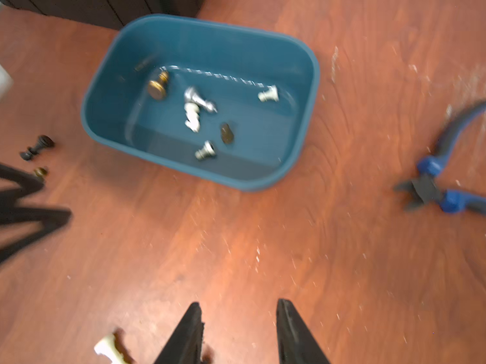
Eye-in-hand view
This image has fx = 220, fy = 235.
So is the white pawn seen at (191, 108) left of the fingers, or right of them? Answer in JSON.
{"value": "left"}
In the wrist camera's image, what's the vertical gap between the white pawn seen at (191, 108) and the gripper's pointing direction, in mm? Roughly is fine. Answer in JSON. Positive means down.
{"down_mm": -51}
How far away along the pointing direction is the white pawn seen at (191, 108) from the gripper fingertips, in mm? Roughly is fine. Answer in JSON.
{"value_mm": 234}
